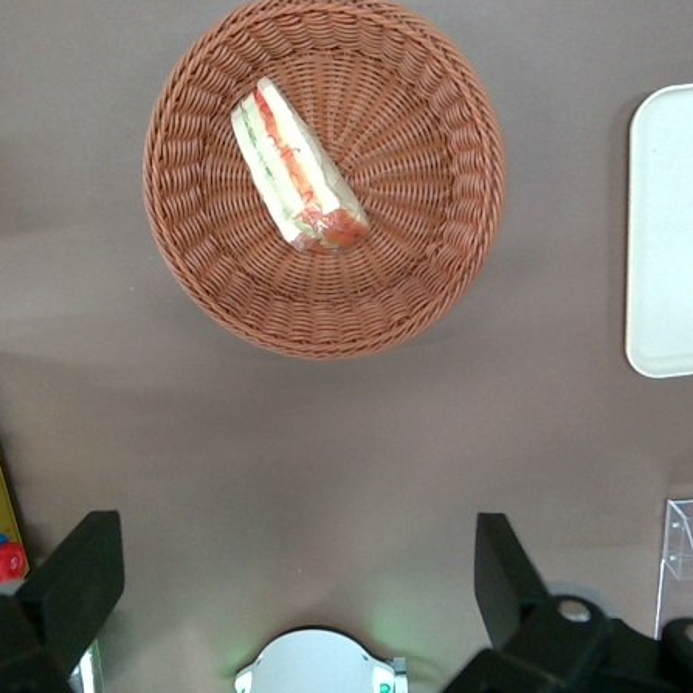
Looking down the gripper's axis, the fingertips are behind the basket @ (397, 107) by 375 mm.
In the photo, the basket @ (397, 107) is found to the right of the gripper.
